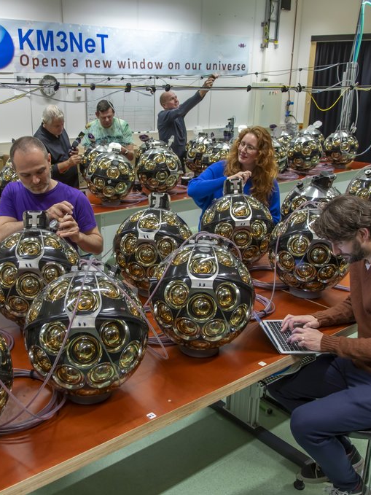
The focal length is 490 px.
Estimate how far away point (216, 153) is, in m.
4.953
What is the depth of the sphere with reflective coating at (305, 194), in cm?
275.2
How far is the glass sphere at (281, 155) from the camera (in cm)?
509.0
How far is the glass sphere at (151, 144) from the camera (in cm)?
444.1
